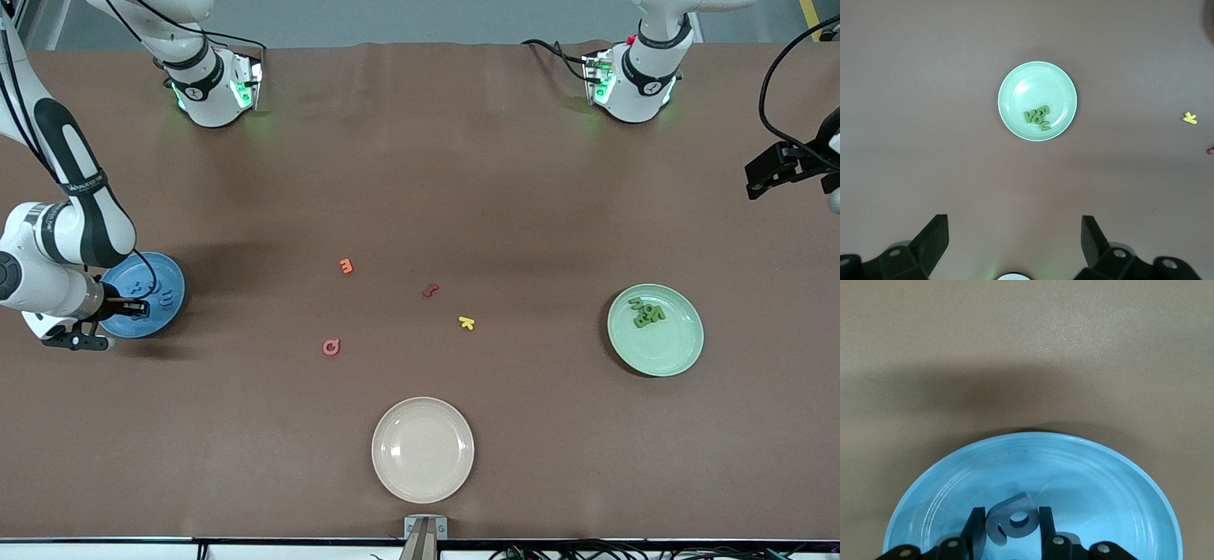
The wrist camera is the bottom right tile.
Q1. What is the direct line distance between the tilted blue letter seen at column 1014, row 522 and the spot at pixel column 944, row 467?
(A) 0.4 inches
(B) 0.7 inches
(C) 2.1 inches
(D) 1.2 inches
A1. C

Q2. Find the real distance, not the image one, between the spot at pixel column 989, row 365 and the spot at pixel column 1118, row 491.
(A) 15.2 inches
(B) 4.7 inches
(C) 8.5 inches
(D) 2.6 inches
A2. B

Q3. How far away does the tilted blue letter seen at column 1014, row 522 sit from the point where this was shot?
(A) 6.1 inches
(B) 4.3 inches
A3. A

